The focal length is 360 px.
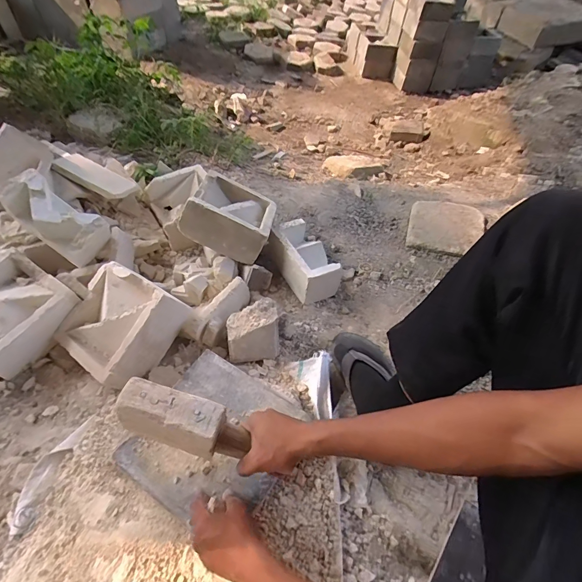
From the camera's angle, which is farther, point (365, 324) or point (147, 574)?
point (365, 324)

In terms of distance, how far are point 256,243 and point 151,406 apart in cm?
48.0

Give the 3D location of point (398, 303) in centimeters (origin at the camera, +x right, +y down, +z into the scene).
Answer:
(26.6, 3.2, 90.1)

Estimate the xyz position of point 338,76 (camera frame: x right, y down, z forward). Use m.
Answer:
(0.312, -1.403, 2.379)

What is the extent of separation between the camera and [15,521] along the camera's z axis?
55.8cm

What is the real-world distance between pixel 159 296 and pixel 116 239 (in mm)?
274

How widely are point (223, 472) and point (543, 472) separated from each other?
1.430 feet

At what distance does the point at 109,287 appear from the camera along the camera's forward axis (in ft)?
2.473

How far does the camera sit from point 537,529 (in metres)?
0.350

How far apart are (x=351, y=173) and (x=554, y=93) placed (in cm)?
119.4

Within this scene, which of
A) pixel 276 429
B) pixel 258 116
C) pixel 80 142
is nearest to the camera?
pixel 276 429

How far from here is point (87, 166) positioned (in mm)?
999

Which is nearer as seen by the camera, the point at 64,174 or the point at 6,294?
the point at 6,294

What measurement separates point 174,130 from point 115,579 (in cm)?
128.6

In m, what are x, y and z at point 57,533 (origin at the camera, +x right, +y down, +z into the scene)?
(-0.350, 0.364, 0.544)

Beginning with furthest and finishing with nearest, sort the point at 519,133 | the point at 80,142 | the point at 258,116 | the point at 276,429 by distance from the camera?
the point at 258,116 → the point at 519,133 → the point at 80,142 → the point at 276,429

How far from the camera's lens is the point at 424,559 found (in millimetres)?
569

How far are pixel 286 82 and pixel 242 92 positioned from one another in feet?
1.071

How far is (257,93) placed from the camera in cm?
215.2

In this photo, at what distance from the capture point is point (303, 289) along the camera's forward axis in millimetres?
867

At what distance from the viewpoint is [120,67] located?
1.576 meters

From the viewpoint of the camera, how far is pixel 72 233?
80.0 centimetres

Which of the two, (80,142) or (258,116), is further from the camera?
(258,116)
